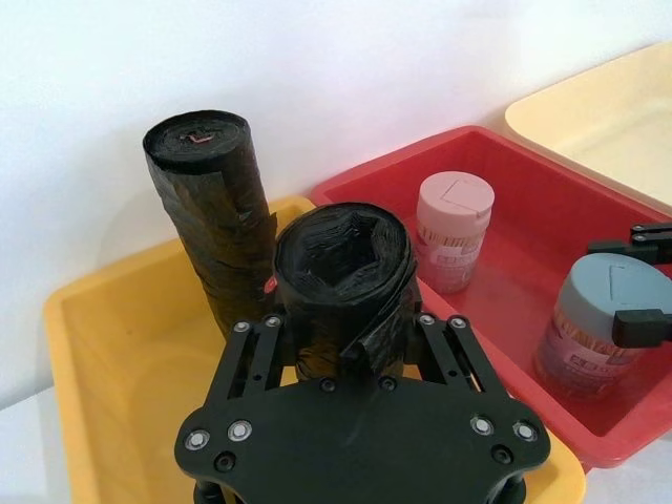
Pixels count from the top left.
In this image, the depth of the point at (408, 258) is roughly 139 mm.
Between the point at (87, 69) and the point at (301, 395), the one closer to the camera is the point at (301, 395).
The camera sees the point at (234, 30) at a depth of 222 mm.
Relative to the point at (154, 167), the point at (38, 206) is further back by 46 mm.
